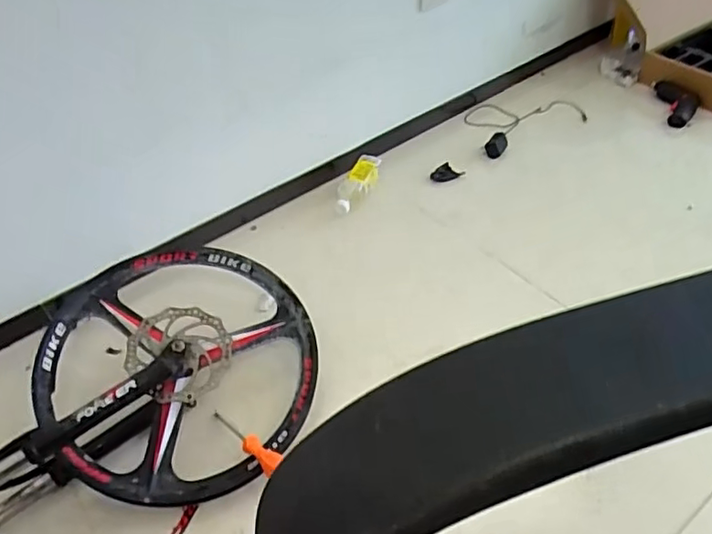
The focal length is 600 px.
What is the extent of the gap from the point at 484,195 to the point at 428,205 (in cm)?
14.3

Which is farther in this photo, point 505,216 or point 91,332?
point 505,216

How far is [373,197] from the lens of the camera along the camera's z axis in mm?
1282

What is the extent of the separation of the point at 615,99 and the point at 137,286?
1.24 meters

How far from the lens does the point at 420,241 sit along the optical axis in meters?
1.32

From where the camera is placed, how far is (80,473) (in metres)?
0.81

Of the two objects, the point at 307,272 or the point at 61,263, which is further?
the point at 307,272

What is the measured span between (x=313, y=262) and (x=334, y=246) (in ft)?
0.20

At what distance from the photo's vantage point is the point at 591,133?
4.822ft

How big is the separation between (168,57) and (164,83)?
78 mm

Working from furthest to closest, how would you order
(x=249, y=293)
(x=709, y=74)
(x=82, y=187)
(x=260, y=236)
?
1. (x=709, y=74)
2. (x=260, y=236)
3. (x=249, y=293)
4. (x=82, y=187)

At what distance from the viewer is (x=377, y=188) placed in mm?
1308

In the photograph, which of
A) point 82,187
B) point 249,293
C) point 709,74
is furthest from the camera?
point 709,74

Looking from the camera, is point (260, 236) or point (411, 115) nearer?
point (260, 236)

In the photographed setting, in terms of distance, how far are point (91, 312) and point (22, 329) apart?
194mm

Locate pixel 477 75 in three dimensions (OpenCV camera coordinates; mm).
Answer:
(304, -478, 1491)

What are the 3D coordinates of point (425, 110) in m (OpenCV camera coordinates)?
(0.173, -0.391, 1.489)

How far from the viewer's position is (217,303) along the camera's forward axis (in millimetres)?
1121

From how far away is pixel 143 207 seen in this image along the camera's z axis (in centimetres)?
105.3

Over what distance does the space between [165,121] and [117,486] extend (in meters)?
0.52

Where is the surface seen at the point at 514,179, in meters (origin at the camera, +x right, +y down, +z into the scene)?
(0.370, -0.204, 1.396)

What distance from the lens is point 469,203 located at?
1.36 m

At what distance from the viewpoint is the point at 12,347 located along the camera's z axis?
1.04 meters
